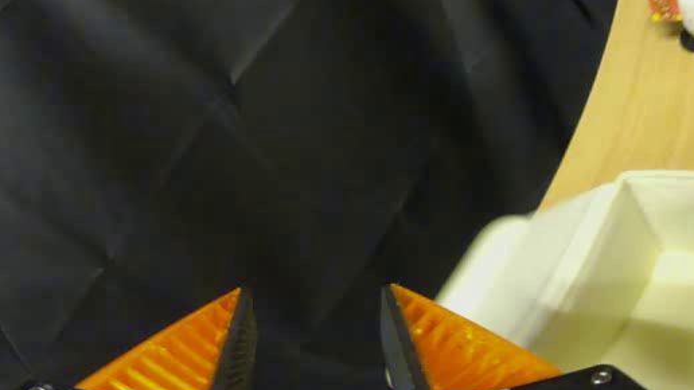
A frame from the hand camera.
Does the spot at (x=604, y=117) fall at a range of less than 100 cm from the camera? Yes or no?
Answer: Yes
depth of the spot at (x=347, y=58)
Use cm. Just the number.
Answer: 73.6
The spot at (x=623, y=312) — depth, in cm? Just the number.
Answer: 29.7
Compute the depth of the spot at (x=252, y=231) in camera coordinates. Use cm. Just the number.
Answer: 71.7
